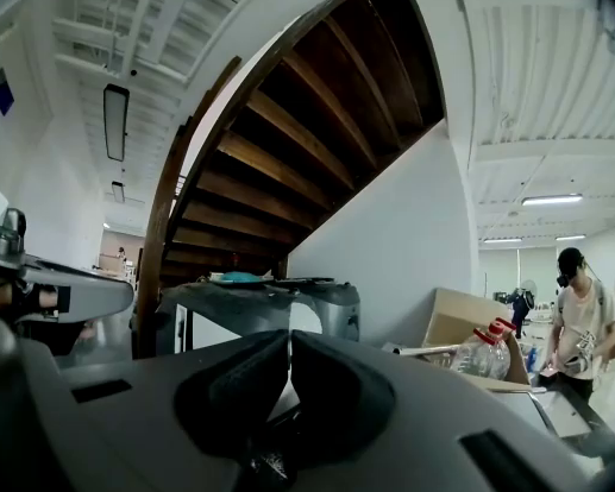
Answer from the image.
How far away from the viewer does pixel (320, 297) sit in m?
=> Around 1.08 m.
Say whether pixel (365, 315) is located less than 3.2 m from the camera that shot this. Reply YES or NO.
=> YES.
Tell me the distance from the camera to pixel (345, 275). Answer in m.
=> Around 1.60 m.
Which of these two is further from the camera: pixel (415, 195), pixel (303, 80)?
=> Pixel (415, 195).
How far is pixel (305, 182) from where the picture was taken in m?
=> Around 1.35 m.
I'm checking: pixel (232, 332) further than 0.3 m from the camera? Reply YES or NO.
=> YES.
Tell me the distance between pixel (303, 80) and pixel (365, 315). Answer in m.
=> Around 1.67 m.
